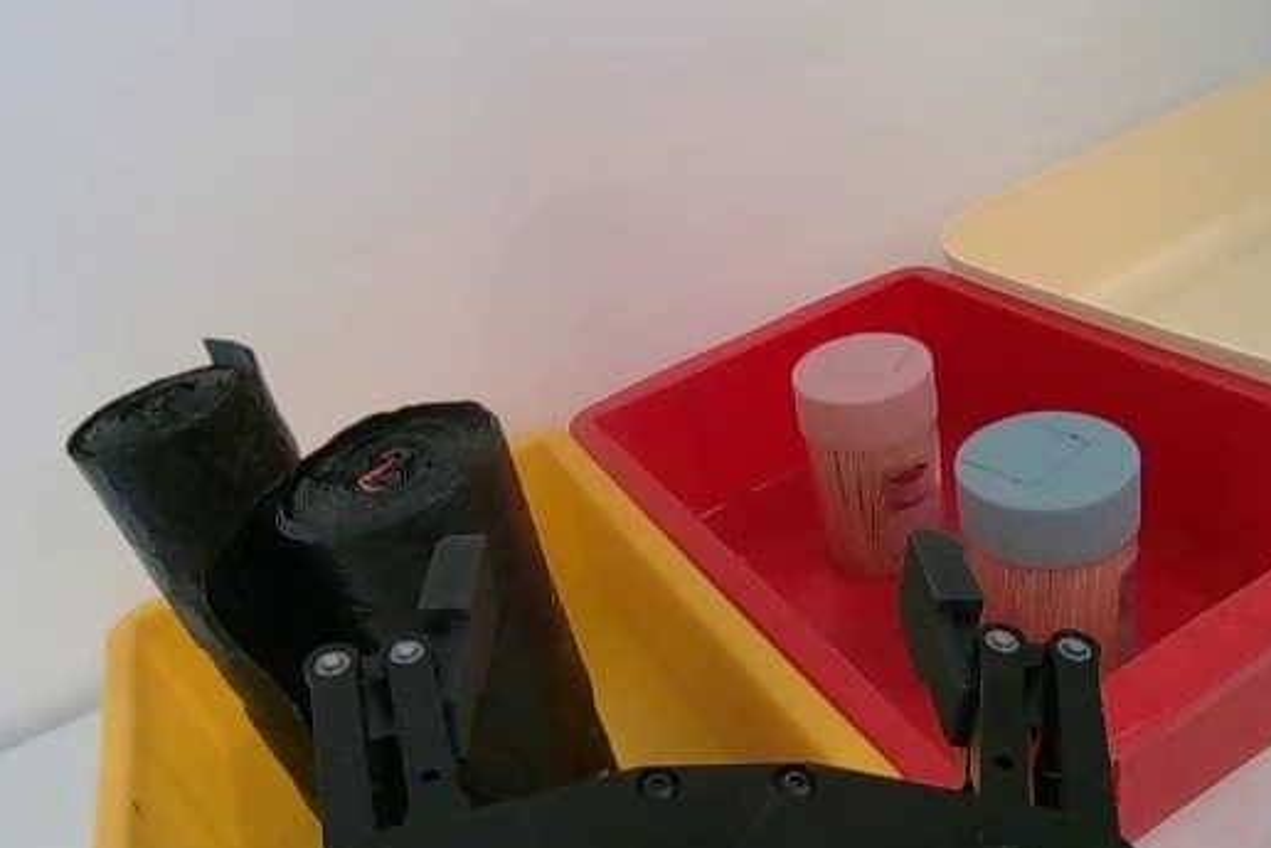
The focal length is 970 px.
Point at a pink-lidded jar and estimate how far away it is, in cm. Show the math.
Location: (868, 459)
Edge pixels: (856, 333), (890, 573)
Apparent size = sqrt((890 - 856)**2 + (573 - 333)**2) = 242 px
Physical size ~ 8.9 cm
Distance from the camera = focal length * physical size / apparent size = 970 * 8.9 / 242 = 35.7 cm
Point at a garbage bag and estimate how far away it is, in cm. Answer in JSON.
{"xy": [387, 541], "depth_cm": 17.6}
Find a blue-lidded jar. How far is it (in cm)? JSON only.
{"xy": [1048, 521], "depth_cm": 25.0}
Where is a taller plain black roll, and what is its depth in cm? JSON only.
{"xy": [171, 472], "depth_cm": 23.8}
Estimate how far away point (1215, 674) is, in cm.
22.0
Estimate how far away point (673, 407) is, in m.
0.41
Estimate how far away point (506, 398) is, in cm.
45.3
